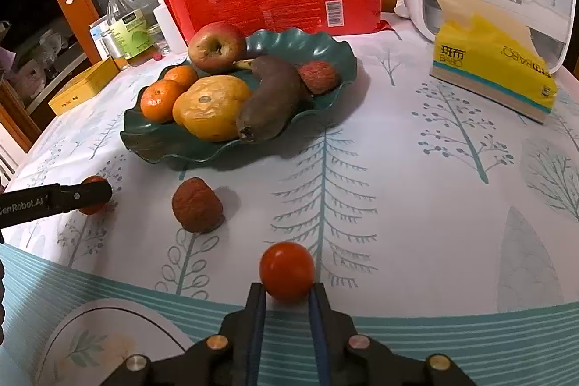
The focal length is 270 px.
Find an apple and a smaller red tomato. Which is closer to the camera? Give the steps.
Apple: at (218, 44), depth ≈ 24.1 cm
Smaller red tomato: at (286, 266), depth ≈ 11.0 cm
Depths: 11.0 < 24.1
Answer: smaller red tomato
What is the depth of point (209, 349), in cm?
7.1
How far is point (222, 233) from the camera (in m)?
0.164
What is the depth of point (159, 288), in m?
0.152
